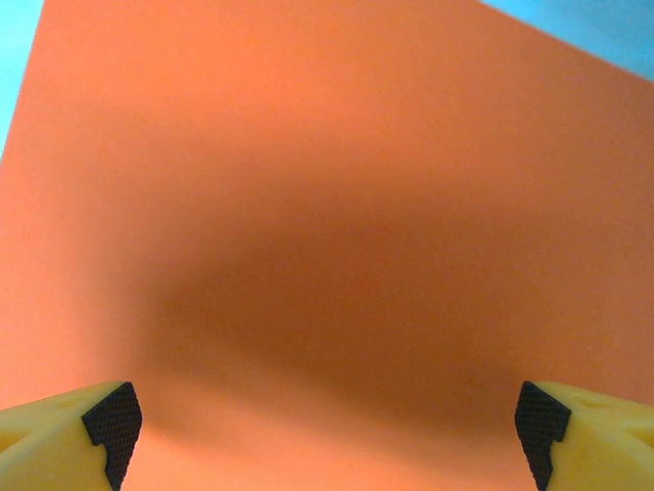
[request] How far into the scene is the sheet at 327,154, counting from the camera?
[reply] 94 millimetres
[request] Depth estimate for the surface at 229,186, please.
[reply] 96 millimetres
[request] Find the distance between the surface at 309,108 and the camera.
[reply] 93 millimetres
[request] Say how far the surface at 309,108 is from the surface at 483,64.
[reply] 40 millimetres
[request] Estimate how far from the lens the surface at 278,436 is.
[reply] 107 millimetres
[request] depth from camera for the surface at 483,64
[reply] 89 millimetres
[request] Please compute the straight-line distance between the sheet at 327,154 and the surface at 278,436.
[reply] 74 millimetres
